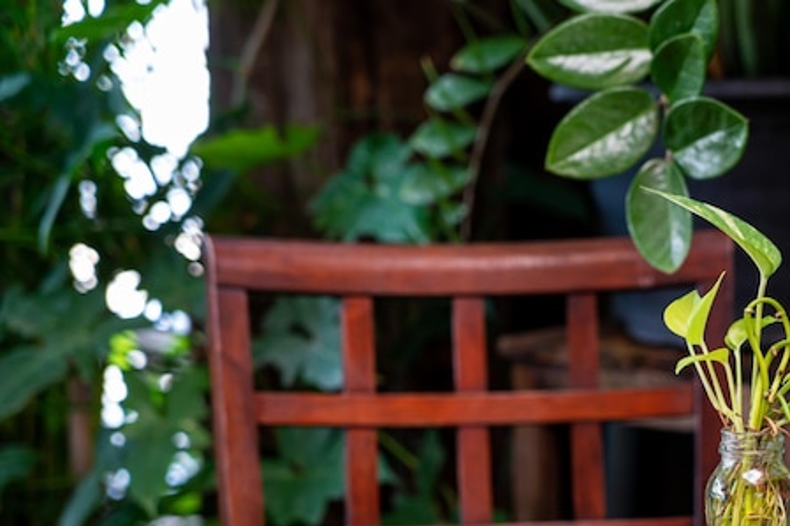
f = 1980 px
What's the extra depth of the point at (407,90) beyond the small green leaf seen at (736,233)?
=> 1.34 m.
Please determine whether the chair backrest is closer to the camera than the point at (226,11). (Y/N)
=> Y.
What's the distance to the point at (410,83) from the camera position?
=> 2.53 m.
Quick one: depth of the point at (155,472)?
=> 2.06 m.
Between the chair backrest seen at (438,410) and the small green leaf seen at (736,233), how far is it?
=> 0.52 m.
